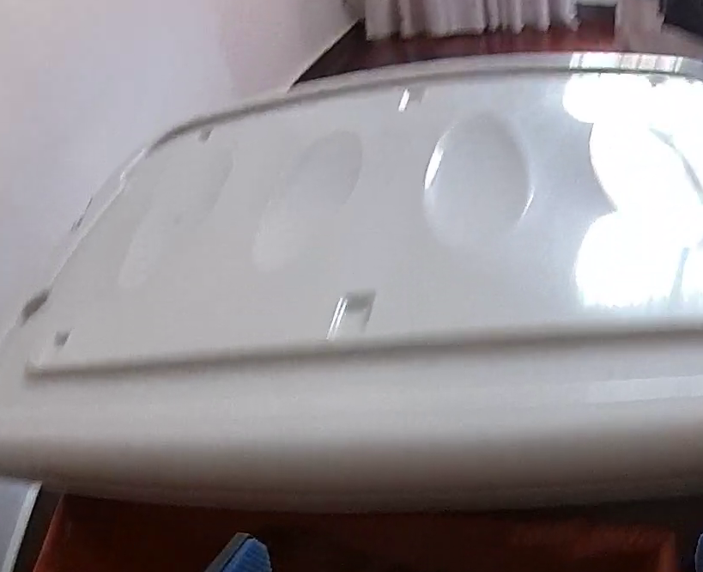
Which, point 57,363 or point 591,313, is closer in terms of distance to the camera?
point 591,313

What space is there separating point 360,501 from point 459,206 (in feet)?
0.630

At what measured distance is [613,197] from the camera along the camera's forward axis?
0.970ft

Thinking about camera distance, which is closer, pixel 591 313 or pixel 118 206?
pixel 591 313

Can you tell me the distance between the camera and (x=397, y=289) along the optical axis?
0.275 metres

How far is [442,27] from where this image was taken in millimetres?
1921

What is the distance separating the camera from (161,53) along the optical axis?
37.03 inches

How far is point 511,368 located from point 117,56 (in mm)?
907

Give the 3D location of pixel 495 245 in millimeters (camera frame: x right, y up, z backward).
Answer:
(78, 24, -285)

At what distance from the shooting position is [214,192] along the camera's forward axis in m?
0.432

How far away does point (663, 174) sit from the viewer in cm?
30.6

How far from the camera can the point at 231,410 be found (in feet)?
0.776

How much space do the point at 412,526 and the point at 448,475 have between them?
1.84 inches

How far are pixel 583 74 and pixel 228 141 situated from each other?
1.150ft

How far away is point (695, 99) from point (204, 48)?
1.016m

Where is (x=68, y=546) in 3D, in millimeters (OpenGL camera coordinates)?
(-194, -150, -278)

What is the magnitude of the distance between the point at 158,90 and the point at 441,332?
3.032 ft

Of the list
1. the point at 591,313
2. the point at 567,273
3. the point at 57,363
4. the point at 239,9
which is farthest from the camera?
the point at 239,9

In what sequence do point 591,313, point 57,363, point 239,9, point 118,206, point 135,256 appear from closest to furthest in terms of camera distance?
point 591,313, point 57,363, point 135,256, point 118,206, point 239,9

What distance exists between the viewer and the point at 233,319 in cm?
29.4

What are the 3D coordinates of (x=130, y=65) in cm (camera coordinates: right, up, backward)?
(-42.2, 41.3, -85.9)

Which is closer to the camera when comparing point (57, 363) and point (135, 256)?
point (57, 363)

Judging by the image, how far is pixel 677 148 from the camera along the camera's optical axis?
329 millimetres
